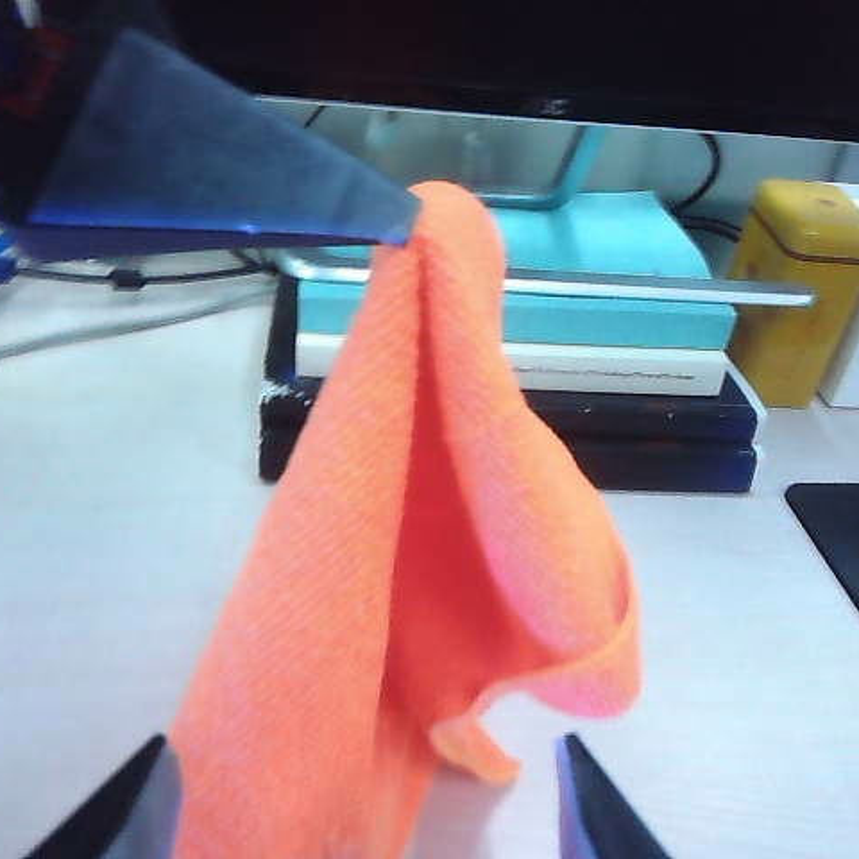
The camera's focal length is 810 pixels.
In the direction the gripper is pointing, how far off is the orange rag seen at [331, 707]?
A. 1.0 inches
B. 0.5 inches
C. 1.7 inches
C

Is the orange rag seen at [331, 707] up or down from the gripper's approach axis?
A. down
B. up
A

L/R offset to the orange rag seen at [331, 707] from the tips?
0.5 inches left

